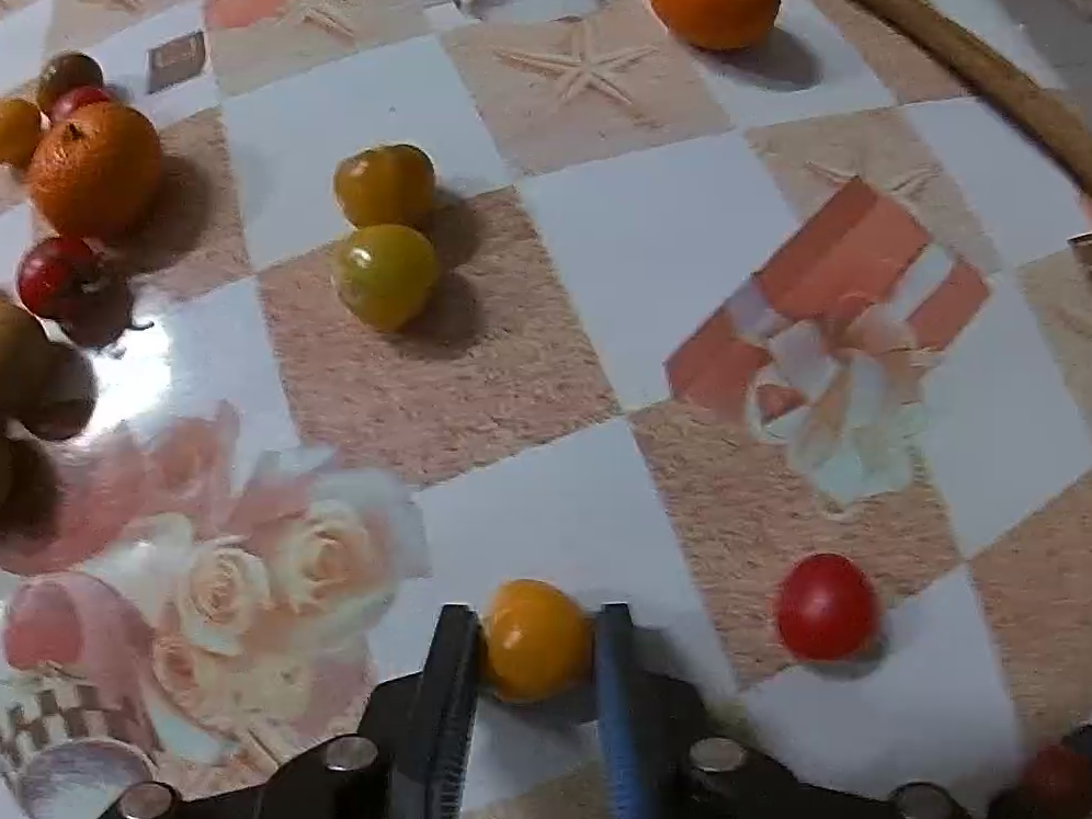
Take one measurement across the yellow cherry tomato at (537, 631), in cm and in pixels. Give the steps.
True size ~ 2.2 cm
Edge pixels: (537, 580), (537, 703)
Size in the image = 703 - 580 = 123 px
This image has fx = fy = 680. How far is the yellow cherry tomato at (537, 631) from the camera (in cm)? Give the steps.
Depth = focal length * true size / size in the image = 680 * 2.2 / 123 = 12.2 cm
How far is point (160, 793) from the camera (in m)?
0.068
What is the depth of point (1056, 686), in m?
0.130
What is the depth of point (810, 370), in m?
0.147
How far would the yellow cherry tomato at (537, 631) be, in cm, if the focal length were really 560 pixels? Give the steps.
Depth = focal length * true size / size in the image = 560 * 2.2 / 123 = 10.0 cm
